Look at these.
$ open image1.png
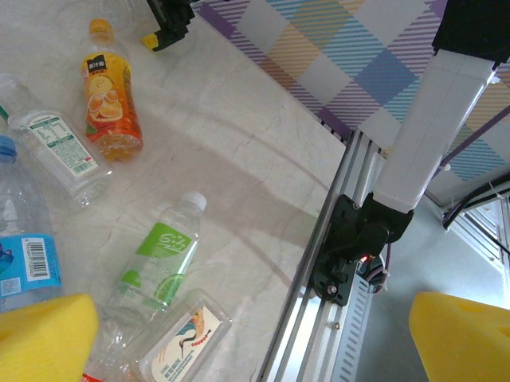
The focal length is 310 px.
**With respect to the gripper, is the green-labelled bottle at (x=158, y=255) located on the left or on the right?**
left

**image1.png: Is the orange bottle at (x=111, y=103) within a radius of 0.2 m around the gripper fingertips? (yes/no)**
no

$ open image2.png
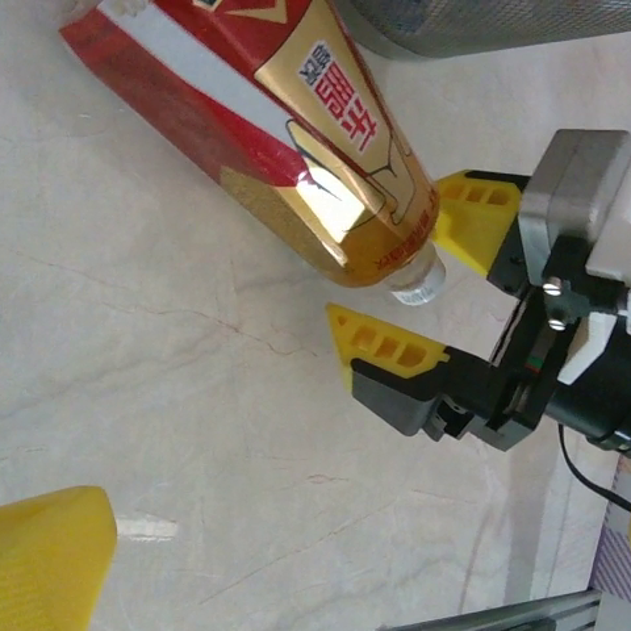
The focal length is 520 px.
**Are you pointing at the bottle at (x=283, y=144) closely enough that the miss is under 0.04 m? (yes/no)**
no

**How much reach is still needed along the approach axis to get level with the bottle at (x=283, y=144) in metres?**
0.100 m

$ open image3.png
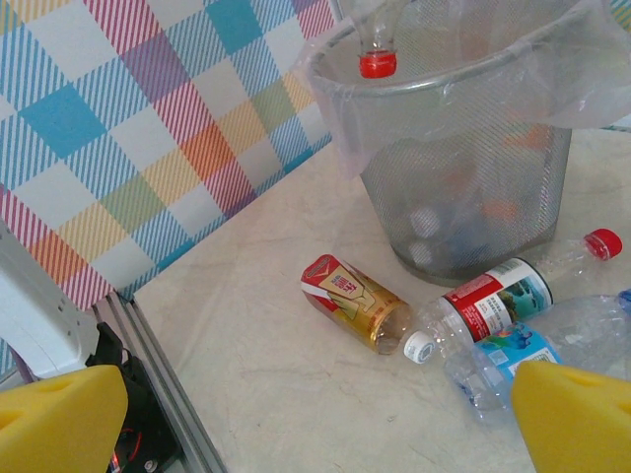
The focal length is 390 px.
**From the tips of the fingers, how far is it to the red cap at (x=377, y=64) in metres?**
0.286 m

